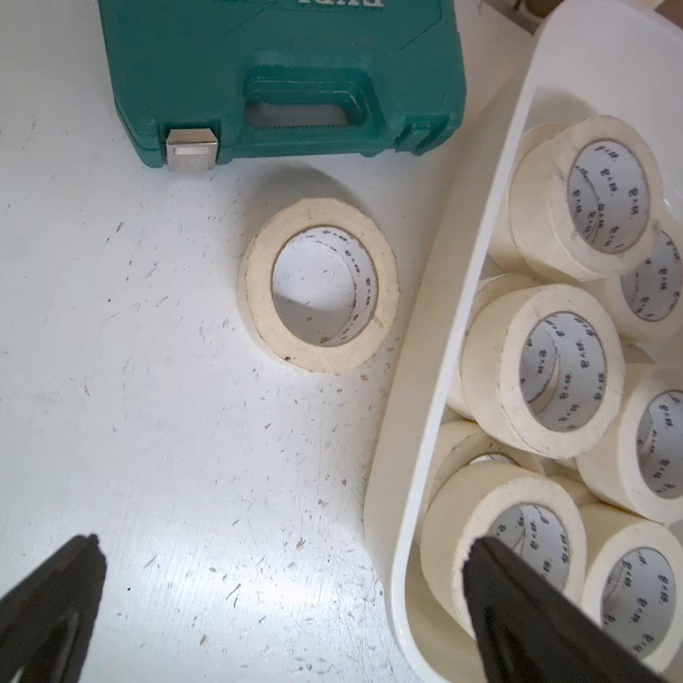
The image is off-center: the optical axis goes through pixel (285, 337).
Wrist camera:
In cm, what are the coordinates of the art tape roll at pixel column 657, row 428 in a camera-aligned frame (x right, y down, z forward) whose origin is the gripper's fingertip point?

(33.2, 2.3, 24.4)

